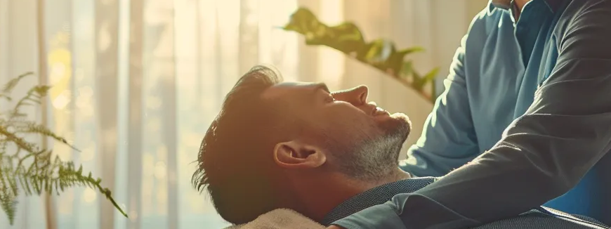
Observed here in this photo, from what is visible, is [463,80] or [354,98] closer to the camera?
[354,98]

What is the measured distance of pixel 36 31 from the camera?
3.62 m

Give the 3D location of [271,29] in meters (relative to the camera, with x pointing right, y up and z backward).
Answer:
(-0.13, 0.33, -3.96)

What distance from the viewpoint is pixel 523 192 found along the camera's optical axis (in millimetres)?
1264

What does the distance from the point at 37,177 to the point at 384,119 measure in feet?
2.85

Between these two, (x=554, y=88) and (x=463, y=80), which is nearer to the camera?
(x=554, y=88)

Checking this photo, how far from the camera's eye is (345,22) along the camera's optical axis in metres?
3.63

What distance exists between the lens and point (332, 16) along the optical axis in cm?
408

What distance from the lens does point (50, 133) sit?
7.14 feet

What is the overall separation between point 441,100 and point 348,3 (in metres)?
2.16

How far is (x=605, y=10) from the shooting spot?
4.94 feet

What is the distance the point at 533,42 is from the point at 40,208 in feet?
7.54

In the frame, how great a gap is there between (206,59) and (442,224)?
106 inches

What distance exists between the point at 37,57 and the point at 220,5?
697 mm

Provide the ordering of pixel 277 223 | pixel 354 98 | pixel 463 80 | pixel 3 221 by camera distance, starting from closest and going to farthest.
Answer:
1. pixel 277 223
2. pixel 354 98
3. pixel 463 80
4. pixel 3 221

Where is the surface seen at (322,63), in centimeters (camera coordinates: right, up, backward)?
(7, 20, -403)

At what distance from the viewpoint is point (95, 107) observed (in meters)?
3.69

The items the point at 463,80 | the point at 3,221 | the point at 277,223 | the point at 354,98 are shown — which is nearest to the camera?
the point at 277,223

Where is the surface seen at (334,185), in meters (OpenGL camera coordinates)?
(0.04, -0.10, -1.46)

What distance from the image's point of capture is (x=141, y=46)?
3.73 meters

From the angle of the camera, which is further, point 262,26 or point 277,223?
point 262,26

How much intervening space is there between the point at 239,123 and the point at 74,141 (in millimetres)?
2240

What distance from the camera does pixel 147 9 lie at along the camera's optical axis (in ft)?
12.4
